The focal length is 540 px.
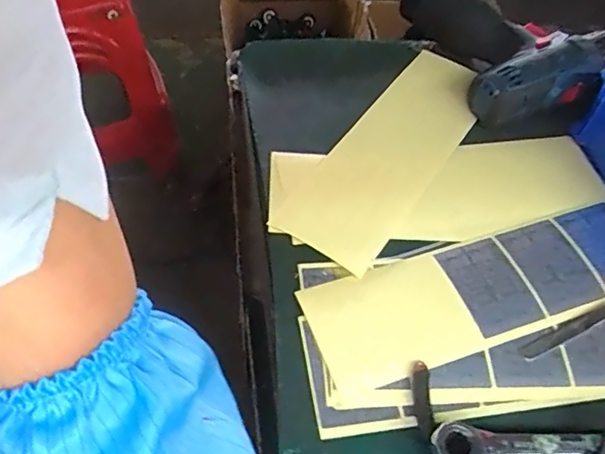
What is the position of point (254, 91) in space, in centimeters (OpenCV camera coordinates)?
(-4.5, -12.5, 50.8)

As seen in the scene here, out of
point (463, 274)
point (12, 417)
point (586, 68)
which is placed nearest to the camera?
point (12, 417)

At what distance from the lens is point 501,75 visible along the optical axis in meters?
0.486

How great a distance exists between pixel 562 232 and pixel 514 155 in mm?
93

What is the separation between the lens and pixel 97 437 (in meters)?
0.188

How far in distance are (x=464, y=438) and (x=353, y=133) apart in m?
0.275

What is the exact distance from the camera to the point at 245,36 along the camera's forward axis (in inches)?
65.48

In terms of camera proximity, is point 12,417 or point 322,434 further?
point 322,434

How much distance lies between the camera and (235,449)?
0.218 metres

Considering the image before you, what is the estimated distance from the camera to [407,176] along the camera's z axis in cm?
48.3

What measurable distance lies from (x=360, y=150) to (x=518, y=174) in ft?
0.457

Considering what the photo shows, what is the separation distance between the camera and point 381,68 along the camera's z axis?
545 millimetres

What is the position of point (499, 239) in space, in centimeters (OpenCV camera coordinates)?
(15.5, 1.0, 43.3)

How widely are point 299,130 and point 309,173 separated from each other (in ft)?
0.134

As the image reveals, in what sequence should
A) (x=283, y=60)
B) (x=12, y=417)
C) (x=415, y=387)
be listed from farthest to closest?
(x=283, y=60), (x=415, y=387), (x=12, y=417)

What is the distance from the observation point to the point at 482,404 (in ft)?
1.169

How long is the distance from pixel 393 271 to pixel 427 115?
175 mm

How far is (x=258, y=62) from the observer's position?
21.22 inches

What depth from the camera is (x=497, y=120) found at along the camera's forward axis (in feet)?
1.648

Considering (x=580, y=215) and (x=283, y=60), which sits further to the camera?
(x=283, y=60)

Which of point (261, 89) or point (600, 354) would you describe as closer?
point (600, 354)

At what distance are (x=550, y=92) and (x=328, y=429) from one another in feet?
1.164

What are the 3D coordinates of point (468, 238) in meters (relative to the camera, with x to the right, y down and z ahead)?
(0.130, 0.010, 0.431)
